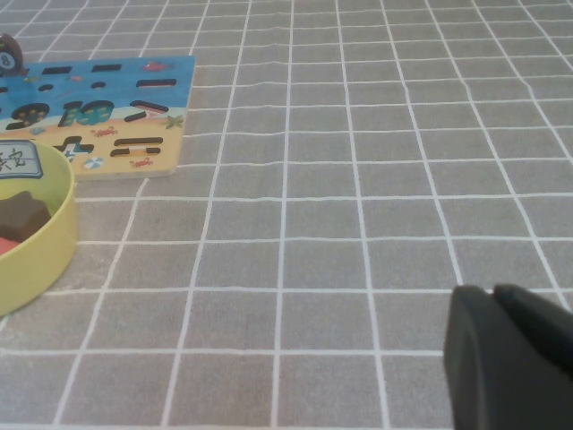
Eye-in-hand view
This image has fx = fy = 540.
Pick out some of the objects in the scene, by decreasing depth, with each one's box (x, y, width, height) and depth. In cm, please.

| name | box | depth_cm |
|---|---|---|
| beach puzzle board | [0, 56, 195, 124] | 42.4 |
| yellow round container | [0, 142, 77, 173] | 26.9 |

